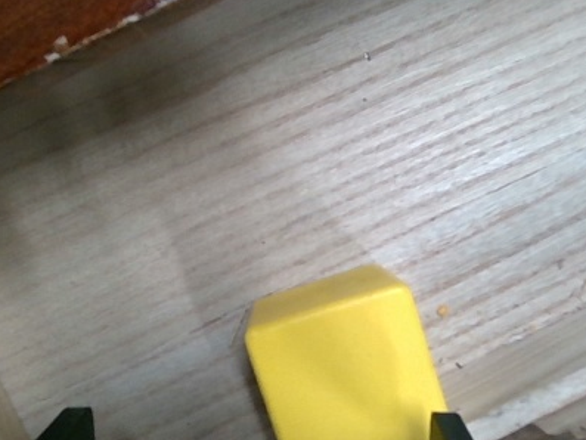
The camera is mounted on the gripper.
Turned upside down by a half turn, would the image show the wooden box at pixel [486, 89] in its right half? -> no
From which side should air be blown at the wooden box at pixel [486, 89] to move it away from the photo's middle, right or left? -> left
